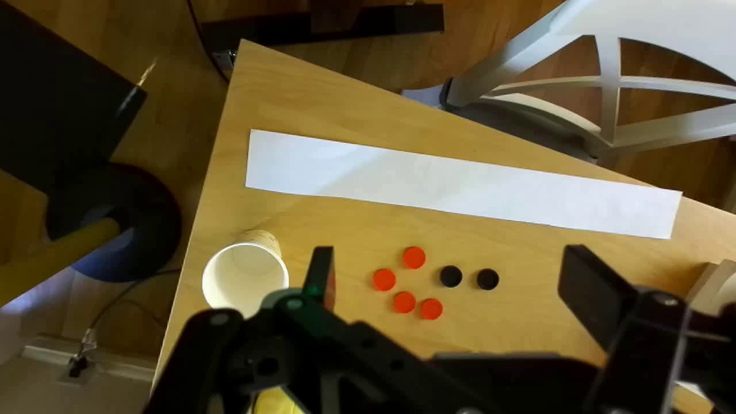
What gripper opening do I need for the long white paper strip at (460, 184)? 73 mm.
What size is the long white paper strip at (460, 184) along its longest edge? 623 mm.
